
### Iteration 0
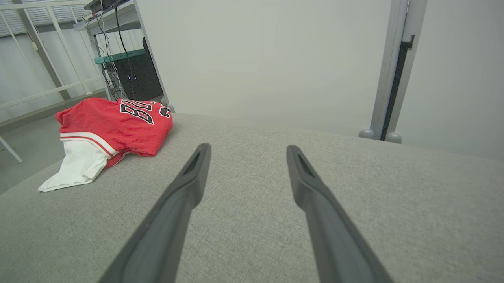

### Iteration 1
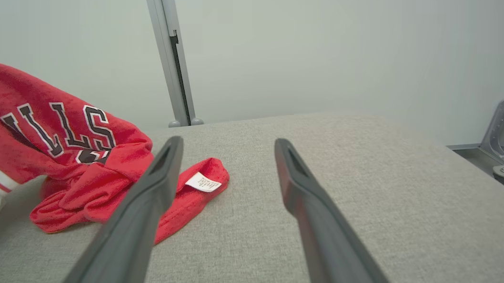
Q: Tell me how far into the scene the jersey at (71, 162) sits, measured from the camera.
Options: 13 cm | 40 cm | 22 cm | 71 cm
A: 22 cm
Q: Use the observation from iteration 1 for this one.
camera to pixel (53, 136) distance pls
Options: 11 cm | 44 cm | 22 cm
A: 22 cm
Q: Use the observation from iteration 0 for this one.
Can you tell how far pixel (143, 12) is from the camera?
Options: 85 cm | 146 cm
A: 85 cm
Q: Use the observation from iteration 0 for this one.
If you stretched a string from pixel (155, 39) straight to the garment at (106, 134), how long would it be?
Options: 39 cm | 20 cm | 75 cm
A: 75 cm
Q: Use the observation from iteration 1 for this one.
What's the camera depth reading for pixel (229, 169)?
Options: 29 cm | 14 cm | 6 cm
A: 29 cm
